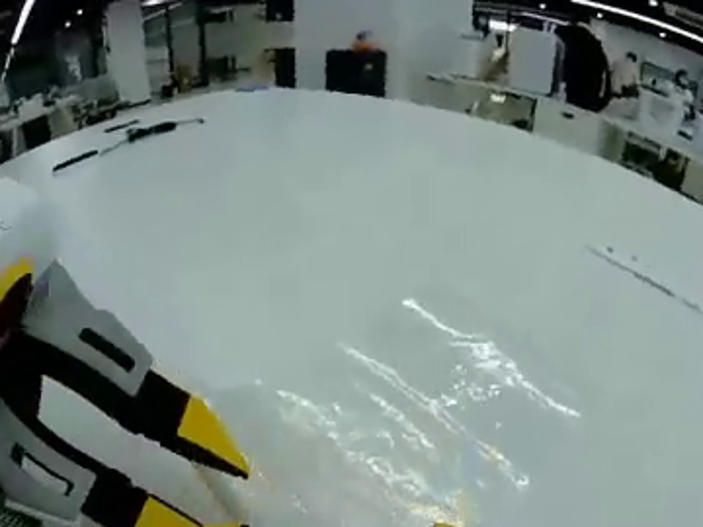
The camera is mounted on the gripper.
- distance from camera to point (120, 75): 176.4 inches
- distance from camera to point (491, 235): 18.7 inches
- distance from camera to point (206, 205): 20.9 inches
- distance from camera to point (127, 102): 183.4 inches
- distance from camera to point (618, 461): 8.3 inches
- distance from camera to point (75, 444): 8.3 inches
